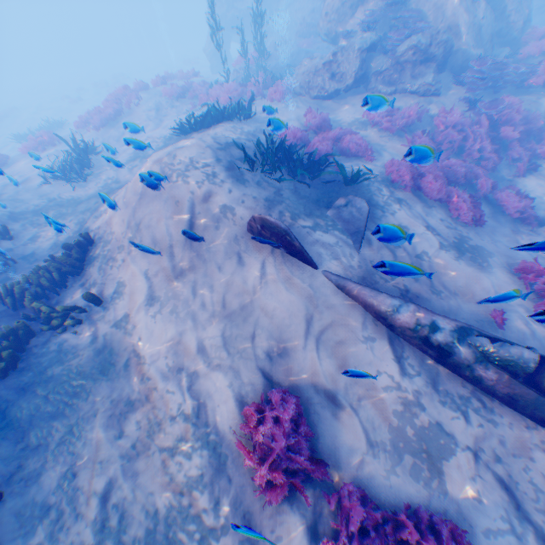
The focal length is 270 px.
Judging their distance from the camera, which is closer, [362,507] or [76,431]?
[362,507]

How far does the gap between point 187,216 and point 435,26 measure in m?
15.2

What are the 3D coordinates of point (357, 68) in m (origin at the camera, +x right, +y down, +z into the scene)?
(3.91, -9.41, 12.58)

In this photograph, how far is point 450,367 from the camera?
17.2 feet

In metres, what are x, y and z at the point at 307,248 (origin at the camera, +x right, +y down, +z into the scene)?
(0.83, -0.57, 6.44)

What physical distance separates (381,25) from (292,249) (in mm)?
15280

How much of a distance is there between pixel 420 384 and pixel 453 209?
5939 mm

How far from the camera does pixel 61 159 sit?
14461 millimetres

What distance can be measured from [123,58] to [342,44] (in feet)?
244

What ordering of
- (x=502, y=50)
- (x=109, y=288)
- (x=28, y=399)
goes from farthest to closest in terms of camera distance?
(x=502, y=50) > (x=109, y=288) > (x=28, y=399)

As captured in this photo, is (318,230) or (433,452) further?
(318,230)

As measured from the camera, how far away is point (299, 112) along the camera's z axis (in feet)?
43.5

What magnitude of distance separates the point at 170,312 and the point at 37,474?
3.55m

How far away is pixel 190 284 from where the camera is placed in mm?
6355

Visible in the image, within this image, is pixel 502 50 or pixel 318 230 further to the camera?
pixel 502 50

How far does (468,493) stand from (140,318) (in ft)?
22.5

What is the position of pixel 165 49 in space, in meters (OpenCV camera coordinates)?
(-25.35, -52.81, 64.62)

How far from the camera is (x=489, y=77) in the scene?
11859 mm

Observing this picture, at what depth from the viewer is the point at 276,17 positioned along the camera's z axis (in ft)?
94.7

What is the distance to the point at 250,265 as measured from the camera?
625cm

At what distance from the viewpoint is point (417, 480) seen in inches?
171

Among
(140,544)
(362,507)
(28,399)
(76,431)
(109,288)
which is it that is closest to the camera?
(362,507)

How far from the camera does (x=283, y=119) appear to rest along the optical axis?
496 inches
